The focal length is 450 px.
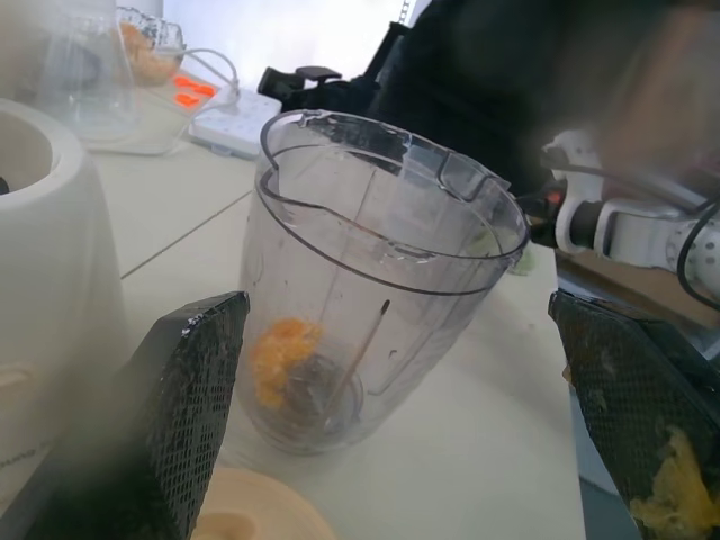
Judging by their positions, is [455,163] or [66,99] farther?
[66,99]

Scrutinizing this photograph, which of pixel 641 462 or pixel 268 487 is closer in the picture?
pixel 641 462

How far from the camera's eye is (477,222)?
0.786 ft

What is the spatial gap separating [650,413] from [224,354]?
73 mm

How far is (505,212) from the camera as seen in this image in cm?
22.6

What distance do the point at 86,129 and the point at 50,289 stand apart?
1.242ft

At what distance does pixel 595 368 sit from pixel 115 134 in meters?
0.54

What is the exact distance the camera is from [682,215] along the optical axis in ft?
1.21

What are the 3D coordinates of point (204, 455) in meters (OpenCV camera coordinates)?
(-0.025, 0.030, 0.073)

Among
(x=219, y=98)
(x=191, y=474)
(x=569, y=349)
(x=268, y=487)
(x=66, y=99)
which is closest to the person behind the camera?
(x=191, y=474)

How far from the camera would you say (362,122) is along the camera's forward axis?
243mm

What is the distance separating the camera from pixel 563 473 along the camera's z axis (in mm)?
326

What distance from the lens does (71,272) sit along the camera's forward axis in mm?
184

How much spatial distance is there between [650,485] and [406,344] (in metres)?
0.13

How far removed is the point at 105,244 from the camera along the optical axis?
200 millimetres

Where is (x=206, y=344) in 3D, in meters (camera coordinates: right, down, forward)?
(-0.025, 0.012, 0.074)

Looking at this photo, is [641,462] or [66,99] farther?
[66,99]

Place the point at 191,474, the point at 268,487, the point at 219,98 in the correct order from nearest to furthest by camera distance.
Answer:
the point at 191,474, the point at 268,487, the point at 219,98

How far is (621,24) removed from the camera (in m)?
0.81

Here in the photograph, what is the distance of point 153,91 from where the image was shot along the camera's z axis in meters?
0.61

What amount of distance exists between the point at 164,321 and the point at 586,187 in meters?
0.44

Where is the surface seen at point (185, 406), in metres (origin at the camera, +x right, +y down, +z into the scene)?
(-0.025, 0.020, 0.064)

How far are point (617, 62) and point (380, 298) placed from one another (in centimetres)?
92.0
